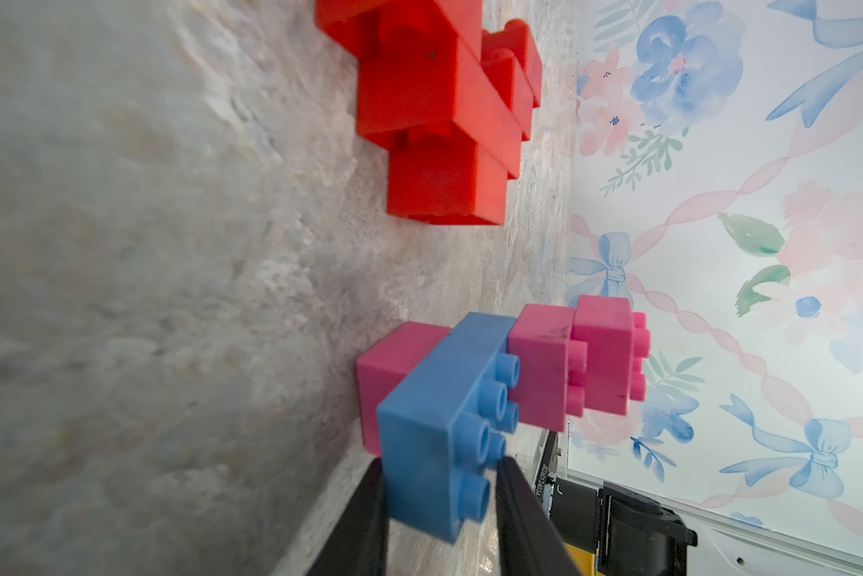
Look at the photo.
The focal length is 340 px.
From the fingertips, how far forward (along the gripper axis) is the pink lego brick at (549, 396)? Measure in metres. 0.020 m
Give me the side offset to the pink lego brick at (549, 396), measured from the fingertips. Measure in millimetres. Right: 34 mm
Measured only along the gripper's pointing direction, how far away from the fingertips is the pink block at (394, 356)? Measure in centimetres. 1.8 cm
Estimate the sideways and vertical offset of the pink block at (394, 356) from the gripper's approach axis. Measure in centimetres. Left: 1.4 cm, up: 2.3 cm
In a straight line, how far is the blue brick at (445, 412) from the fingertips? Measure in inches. 1.2 in
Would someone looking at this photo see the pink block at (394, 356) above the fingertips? Yes
